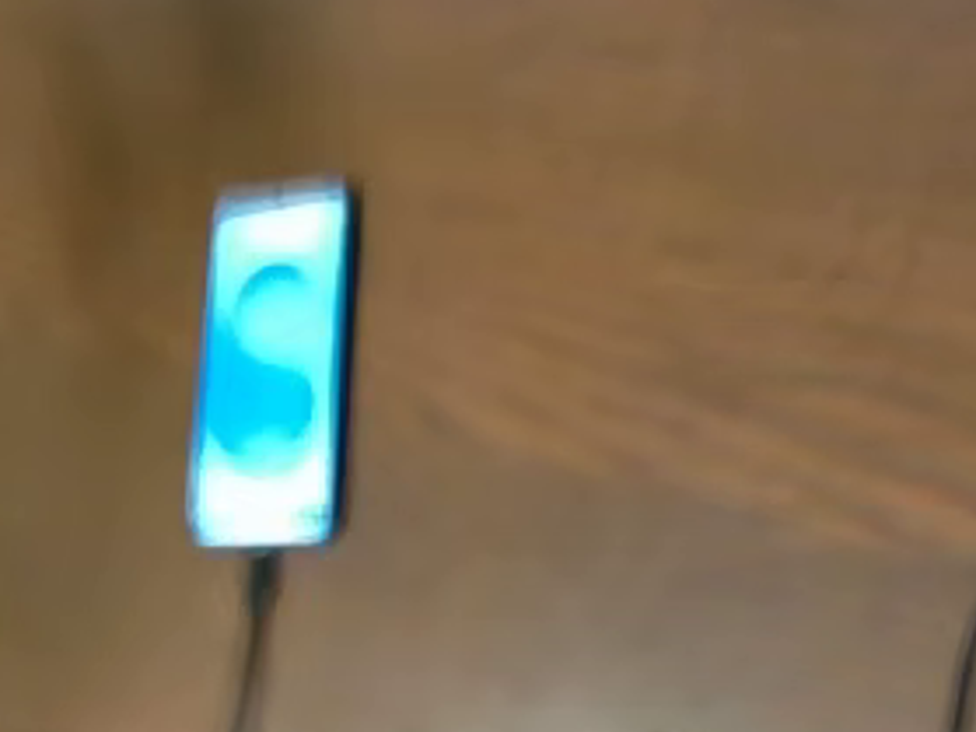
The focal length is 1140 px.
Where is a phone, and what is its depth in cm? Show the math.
Location: (281, 267)
Endpoints: (262, 546), (282, 183)
Size in the image = √((282 - 262)² + (546 - 183)²) = 364 px
Physical size ≈ 17.1 cm
Depth = focal length × physical size / size in the image = 1140 × 17.1 / 364 = 53.6 cm
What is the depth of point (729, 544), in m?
0.422
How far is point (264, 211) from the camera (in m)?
0.523
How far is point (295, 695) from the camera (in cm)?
48.4
